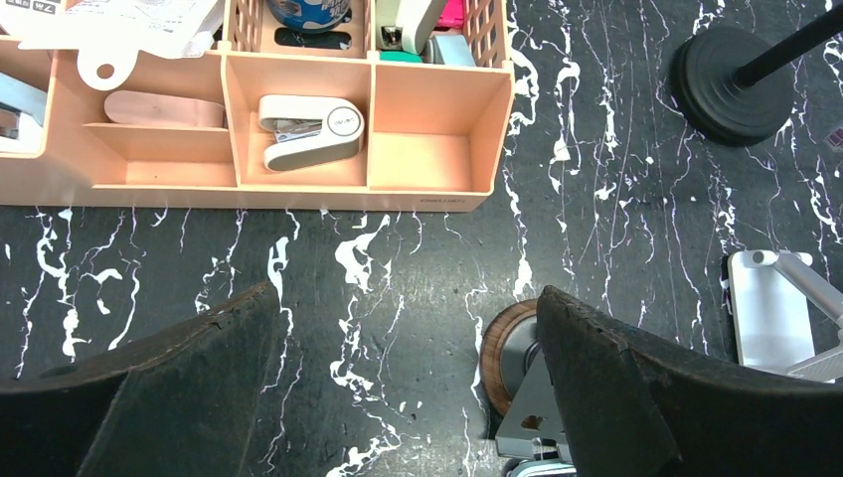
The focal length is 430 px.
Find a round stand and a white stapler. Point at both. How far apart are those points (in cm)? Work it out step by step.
Round stand: pixel (739, 113), depth ≈ 36.6 cm
White stapler: pixel (314, 123), depth ≈ 27.1 cm
Offset in the image plane ≈ 34.5 cm
Depth offset = 36.6 − 27.1 = 9.5 cm
Total distance = √(offset in the image plane² + depth offset²) = √(34.5² + 9.5²) = 35.8 cm
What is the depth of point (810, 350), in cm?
33.7
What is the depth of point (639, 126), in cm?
36.6
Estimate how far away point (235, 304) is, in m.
0.12
